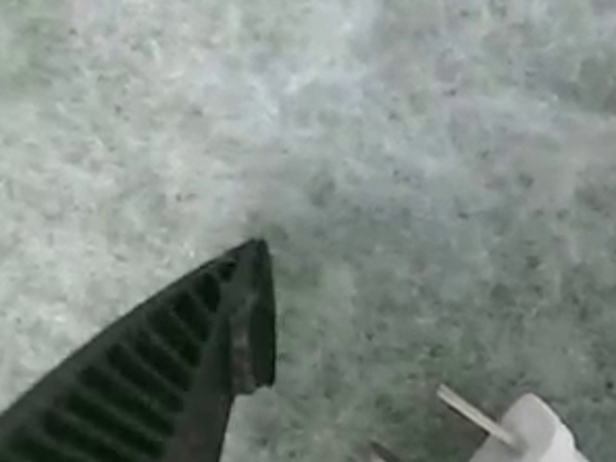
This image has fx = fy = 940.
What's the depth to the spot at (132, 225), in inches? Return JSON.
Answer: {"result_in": 5.0}
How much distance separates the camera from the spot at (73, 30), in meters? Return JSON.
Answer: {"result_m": 0.119}
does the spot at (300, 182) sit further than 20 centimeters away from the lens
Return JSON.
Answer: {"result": false}
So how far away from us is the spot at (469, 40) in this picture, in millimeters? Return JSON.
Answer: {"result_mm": 125}
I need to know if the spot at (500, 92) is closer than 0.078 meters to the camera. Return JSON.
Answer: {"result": false}
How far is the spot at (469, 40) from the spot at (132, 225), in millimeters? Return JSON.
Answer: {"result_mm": 51}
